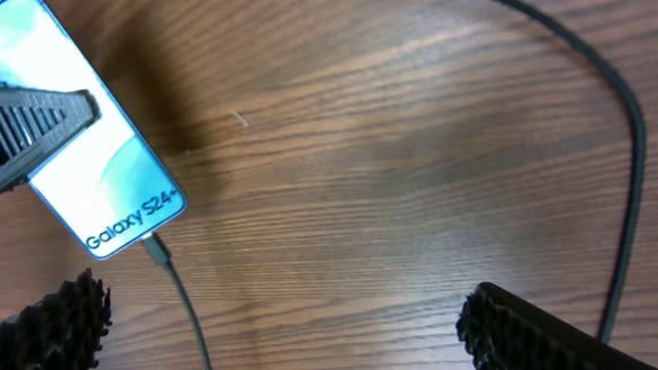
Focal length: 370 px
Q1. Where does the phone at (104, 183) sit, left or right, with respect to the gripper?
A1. left

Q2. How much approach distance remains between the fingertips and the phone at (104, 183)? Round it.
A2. 0.13 m

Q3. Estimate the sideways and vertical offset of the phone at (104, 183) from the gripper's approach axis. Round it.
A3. 0.12 m left, 0.04 m down

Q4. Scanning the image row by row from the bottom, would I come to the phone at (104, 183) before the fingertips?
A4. no

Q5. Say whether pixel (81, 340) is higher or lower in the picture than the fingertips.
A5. lower

